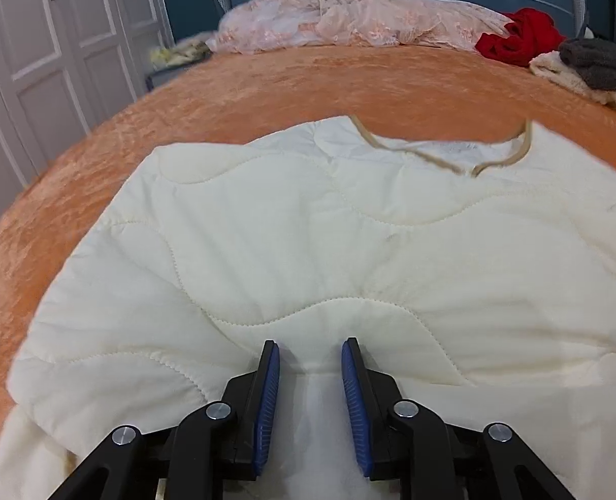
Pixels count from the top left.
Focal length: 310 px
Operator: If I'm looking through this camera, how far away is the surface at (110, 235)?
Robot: 6.2 in
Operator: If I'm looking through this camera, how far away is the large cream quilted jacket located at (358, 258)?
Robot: 5.4 in
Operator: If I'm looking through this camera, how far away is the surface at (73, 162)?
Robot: 15.9 in
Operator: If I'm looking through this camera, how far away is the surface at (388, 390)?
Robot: 3.3 in
